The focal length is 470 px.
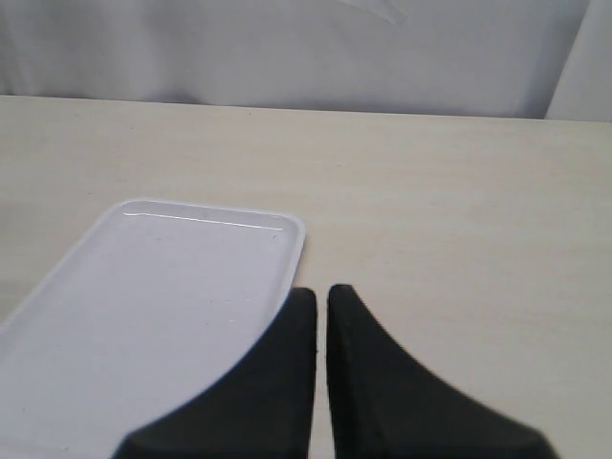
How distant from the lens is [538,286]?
402 mm

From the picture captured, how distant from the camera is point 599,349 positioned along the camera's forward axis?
0.349 metres

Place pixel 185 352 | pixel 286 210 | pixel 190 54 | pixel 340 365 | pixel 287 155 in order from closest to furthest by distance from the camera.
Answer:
pixel 340 365
pixel 185 352
pixel 286 210
pixel 287 155
pixel 190 54

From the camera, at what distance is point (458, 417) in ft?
0.197

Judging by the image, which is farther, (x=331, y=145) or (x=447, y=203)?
(x=331, y=145)

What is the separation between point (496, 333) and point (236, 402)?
34.0 cm

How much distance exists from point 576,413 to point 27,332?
1.271 ft

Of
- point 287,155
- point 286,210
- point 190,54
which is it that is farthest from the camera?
point 190,54

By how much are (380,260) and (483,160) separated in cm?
24.0

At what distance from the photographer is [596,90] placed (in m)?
0.638

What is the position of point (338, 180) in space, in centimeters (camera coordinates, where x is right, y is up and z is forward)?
(3.9, 3.8, 53.8)

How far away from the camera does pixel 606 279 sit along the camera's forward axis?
1.341ft

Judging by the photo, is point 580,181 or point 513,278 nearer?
point 513,278

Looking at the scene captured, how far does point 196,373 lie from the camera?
12.92 inches

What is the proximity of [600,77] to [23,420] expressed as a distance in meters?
0.725

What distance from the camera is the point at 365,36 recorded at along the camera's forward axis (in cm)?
65.3

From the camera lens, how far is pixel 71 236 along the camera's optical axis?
1.470 ft

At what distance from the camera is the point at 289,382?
7.1cm

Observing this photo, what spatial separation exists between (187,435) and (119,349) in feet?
1.057

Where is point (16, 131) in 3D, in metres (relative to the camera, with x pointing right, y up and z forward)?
(-0.381, 0.108, 0.629)

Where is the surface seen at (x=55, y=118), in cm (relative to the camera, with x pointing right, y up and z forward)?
(-34.8, 13.3, 66.5)

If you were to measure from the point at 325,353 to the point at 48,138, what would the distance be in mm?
612

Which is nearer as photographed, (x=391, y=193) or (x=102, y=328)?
(x=102, y=328)
